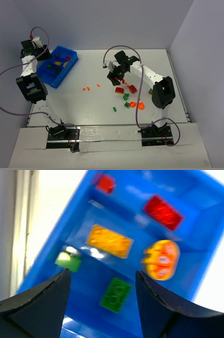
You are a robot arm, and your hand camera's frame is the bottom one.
Please report the distance between the lens and the bin located at <213, 239>. Use meters. Reply in plain English.
Somewhere near 0.245m.
Does pixel <37, 297> appear deeper in the image than pixel <113, 212>?
nope
The green brick located at <115, 294> — depth (meters)? Reply in plain English.
Looks like 0.277m.
Am I right that pixel <63, 305> is closer to the camera than pixel <75, 264>, or not?
yep
How far from the camera would you say pixel <53, 185> is (meters)? Reply in plain English.
Maybe 0.290m.
What depth would a depth sensor at the camera report for pixel <27, 228> (meters)? Reply in plain English.
Roughly 0.304m.
Checking: how far is pixel <24, 228> from my camera right now (meters)? Reply in plain English.
Roughly 0.302m from the viewpoint.
